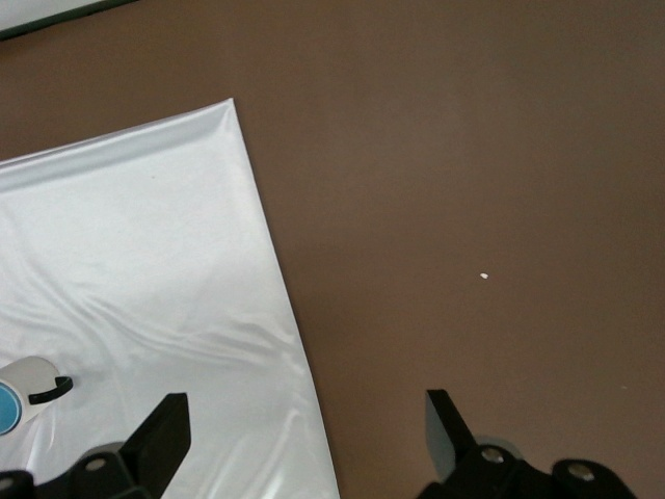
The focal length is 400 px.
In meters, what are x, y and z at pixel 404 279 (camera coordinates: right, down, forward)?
(0.108, 0.043, 0.622)

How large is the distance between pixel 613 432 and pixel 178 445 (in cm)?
75.9

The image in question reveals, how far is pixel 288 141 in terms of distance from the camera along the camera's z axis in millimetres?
598

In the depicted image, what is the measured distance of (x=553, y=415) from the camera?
64.9 cm

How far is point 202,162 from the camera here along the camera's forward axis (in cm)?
60.0

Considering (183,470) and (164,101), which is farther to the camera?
(183,470)

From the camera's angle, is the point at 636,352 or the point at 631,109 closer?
the point at 631,109

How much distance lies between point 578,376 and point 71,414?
82.4 centimetres

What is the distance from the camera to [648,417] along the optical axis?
2.124ft

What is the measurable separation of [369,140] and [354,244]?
157mm

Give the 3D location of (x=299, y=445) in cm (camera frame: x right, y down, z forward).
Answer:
(-5.8, 31.8, 65.4)

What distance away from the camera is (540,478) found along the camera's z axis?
0.102 meters

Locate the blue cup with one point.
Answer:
(8, 409)

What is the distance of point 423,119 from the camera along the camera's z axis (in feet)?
1.943

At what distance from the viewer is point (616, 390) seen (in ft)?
2.107

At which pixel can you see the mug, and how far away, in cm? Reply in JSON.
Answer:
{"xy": [29, 383], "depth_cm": 57.6}

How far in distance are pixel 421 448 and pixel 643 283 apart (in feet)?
1.436

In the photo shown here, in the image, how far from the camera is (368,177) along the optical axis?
603 millimetres
